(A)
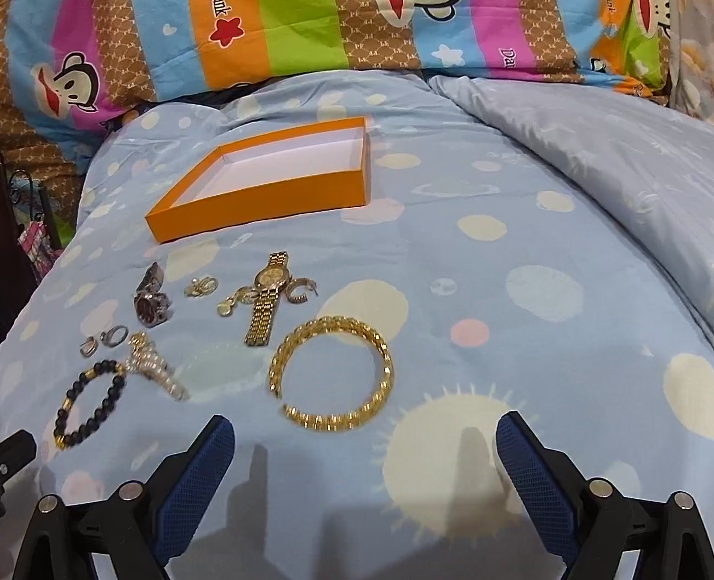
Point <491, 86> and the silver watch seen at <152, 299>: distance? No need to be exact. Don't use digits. Sixty-one centimetres.
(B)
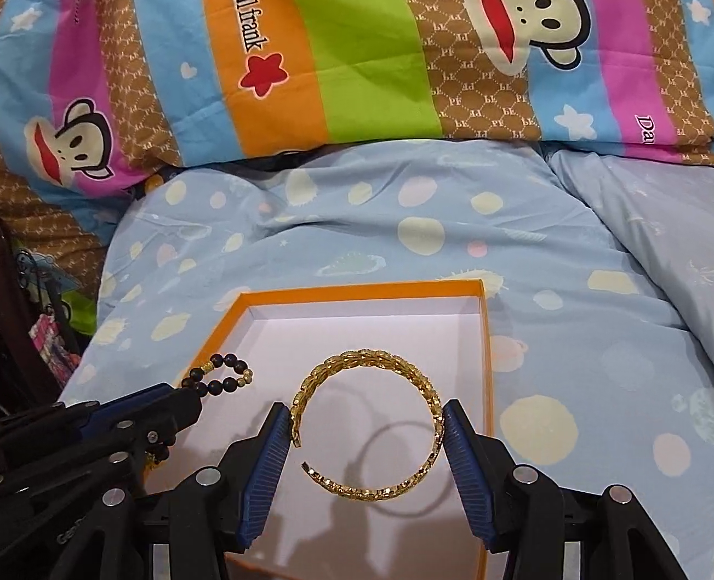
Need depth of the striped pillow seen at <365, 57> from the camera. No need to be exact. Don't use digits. Thirty-eight centimetres.
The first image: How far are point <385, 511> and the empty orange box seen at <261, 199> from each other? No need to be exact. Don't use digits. Twenty-four centimetres.
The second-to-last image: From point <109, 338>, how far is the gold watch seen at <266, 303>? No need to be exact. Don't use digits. Thirteen centimetres.
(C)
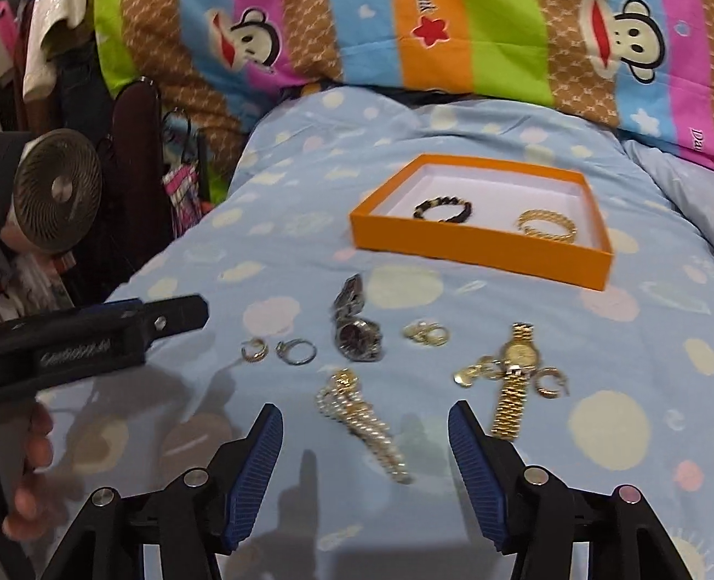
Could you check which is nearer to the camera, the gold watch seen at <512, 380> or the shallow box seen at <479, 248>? The gold watch.
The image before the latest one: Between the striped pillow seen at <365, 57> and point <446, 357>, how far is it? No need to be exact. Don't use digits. Forty centimetres.
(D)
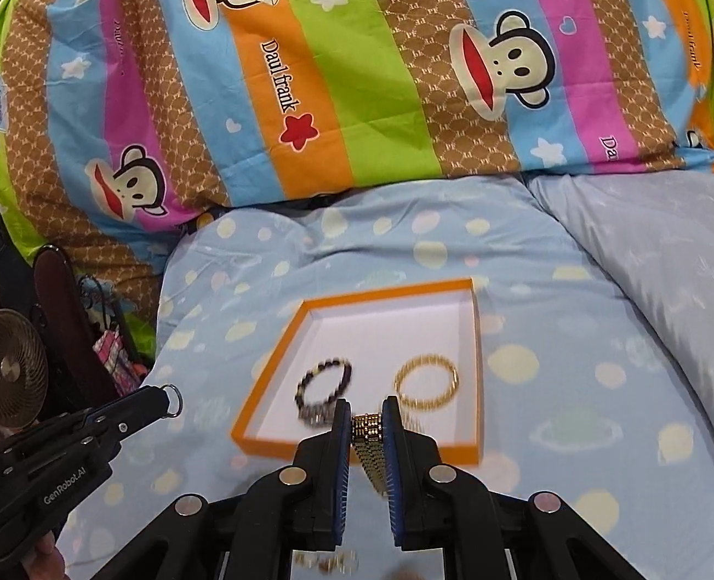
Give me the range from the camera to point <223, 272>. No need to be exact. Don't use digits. Sixty-six centimetres.
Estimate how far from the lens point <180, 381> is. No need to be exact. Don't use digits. Forty-one centimetres.
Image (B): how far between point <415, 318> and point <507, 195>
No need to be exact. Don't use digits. Nineteen centimetres.
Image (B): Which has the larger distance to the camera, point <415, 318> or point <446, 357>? Point <415, 318>.
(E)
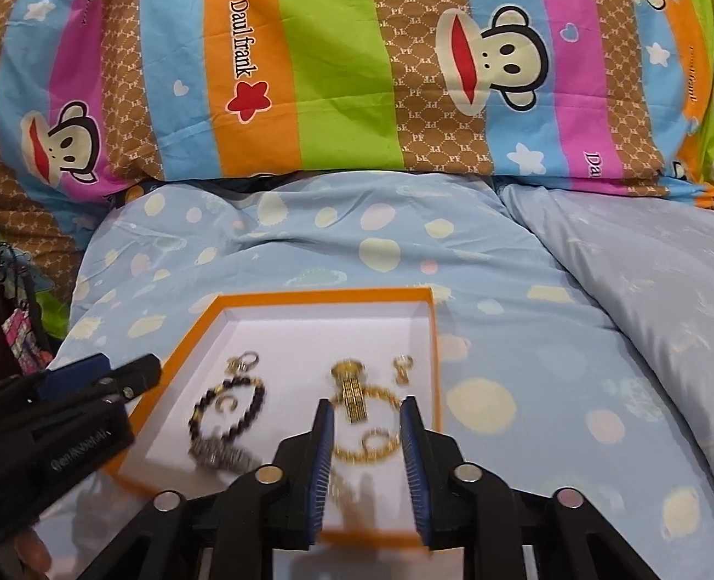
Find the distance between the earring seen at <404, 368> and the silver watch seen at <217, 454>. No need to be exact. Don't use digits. Fifteen centimetres.
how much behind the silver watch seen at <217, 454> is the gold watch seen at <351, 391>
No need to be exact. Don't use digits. Four centimetres.
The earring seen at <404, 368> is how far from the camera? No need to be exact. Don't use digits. Twenty-five centimetres.
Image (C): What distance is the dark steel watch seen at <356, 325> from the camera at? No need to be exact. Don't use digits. Nineteen centimetres.
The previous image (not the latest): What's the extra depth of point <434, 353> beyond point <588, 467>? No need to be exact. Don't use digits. Fifteen centimetres.
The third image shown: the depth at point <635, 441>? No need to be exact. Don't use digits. Eleven centimetres.
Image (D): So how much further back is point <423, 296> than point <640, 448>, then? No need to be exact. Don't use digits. Twenty-two centimetres.
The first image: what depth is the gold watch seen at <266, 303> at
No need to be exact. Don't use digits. Nineteen centimetres.
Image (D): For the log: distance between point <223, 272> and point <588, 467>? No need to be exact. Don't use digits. Sixty-seven centimetres.
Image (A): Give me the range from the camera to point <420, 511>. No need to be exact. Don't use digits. Ten centimetres.
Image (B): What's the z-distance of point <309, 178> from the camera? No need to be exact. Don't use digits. Forty-five centimetres.
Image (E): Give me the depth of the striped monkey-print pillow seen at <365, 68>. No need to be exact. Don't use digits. Forty-two centimetres.
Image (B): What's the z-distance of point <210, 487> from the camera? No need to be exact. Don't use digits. Six centimetres.
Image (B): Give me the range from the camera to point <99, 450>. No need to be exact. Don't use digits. Eight centimetres.
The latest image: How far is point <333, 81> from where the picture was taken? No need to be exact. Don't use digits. Forty-four centimetres.
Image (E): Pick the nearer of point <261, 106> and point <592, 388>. Point <592, 388>.
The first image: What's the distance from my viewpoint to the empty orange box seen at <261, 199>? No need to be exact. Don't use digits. Twenty-six centimetres.
